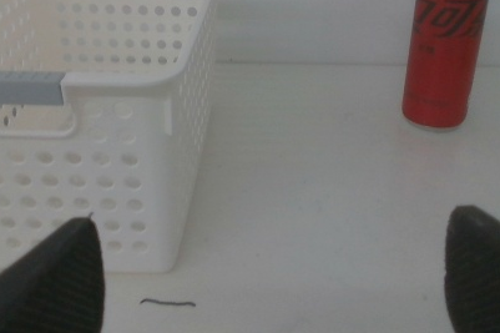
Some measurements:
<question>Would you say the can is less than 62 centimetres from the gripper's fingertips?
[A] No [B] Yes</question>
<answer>[B]</answer>
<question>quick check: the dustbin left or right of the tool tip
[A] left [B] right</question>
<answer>[A]</answer>
